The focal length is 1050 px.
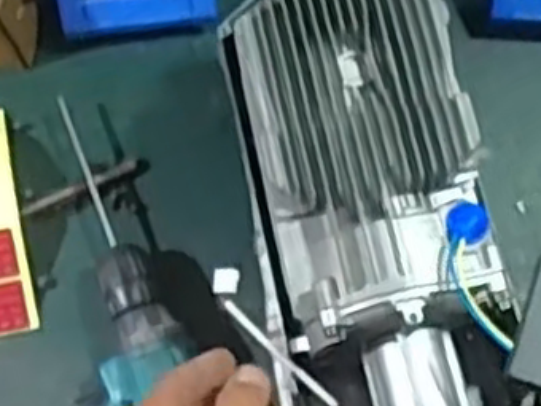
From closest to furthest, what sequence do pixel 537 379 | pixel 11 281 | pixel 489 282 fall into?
pixel 537 379 → pixel 489 282 → pixel 11 281

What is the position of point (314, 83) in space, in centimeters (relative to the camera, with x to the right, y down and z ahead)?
(2.5, -6.8, 59.6)

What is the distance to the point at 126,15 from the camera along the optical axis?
771 mm

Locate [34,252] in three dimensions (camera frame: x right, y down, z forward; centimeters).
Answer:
(-16.7, 3.5, 74.8)

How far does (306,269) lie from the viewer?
58.2 centimetres

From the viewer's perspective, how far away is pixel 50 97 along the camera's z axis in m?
0.792

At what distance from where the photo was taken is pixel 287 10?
0.600 m

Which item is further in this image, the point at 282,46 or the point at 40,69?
the point at 40,69

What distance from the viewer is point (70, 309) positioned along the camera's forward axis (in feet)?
2.454

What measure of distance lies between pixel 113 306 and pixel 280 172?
0.602 ft

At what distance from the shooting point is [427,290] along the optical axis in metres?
0.547

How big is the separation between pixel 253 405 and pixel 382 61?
0.208m

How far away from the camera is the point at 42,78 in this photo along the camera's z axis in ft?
2.622

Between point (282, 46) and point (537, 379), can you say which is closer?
point (537, 379)

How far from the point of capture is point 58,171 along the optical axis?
0.773m

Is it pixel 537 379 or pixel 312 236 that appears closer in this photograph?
pixel 537 379

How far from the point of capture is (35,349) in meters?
0.745

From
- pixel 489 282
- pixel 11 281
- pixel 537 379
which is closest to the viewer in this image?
pixel 537 379

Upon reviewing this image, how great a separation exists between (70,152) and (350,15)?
10.11 inches

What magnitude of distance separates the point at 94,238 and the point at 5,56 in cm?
14.5

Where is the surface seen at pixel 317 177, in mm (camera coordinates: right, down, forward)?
(26, -14, 578)

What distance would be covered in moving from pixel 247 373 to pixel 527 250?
0.859ft

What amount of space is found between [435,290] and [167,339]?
0.209 m
